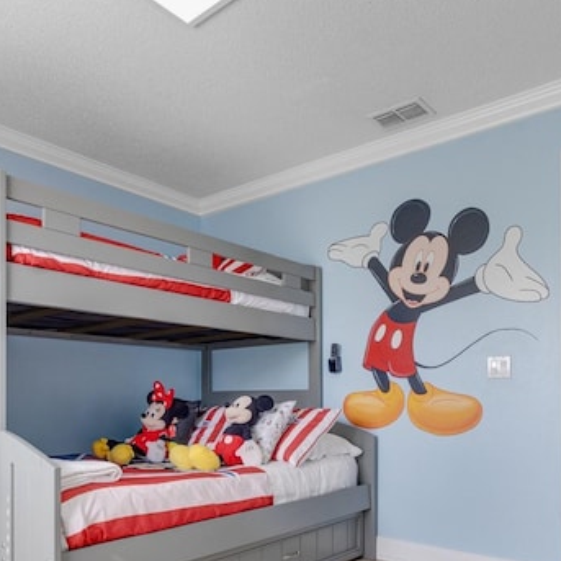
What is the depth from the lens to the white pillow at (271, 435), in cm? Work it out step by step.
Edge pixels: (295, 401), (263, 462)
Real span across the line of sight ≈ 35.5 cm
Span in pixels = √((295 − 263)² + (462 − 401)²) = 69 px
Focal length ≈ 580 px
Distance from the camera = focal length × real span ÷ span in pixels = 580 × 35.5 ÷ 69 = 298.4 cm
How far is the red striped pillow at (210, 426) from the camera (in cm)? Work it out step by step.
Edge pixels: (220, 405), (202, 445)
Real span across the line of sight ≈ 23.6 cm
Span in pixels = √((220 − 202)² + (445 − 405)²) = 44 px
Distance from the camera = focal length × real span ÷ span in pixels = 580 × 23.6 ÷ 44 = 311.1 cm
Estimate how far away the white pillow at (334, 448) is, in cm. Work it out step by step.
Edge pixels: (307, 455), (362, 451)
Real span across the line of sight ≈ 29.8 cm
Span in pixels = √((362 − 307)² + (455 − 451)²) = 55 px
Distance from the camera = focal length × real span ÷ span in pixels = 580 × 29.8 ÷ 55 = 314.3 cm
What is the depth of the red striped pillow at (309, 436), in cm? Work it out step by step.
Edge pixels: (325, 407), (278, 462)
Real span across the line of sight ≈ 36.4 cm
Span in pixels = √((325 − 278)² + (462 − 407)²) = 72 px
Distance from the camera = focal length × real span ÷ span in pixels = 580 × 36.4 ÷ 72 = 293.2 cm
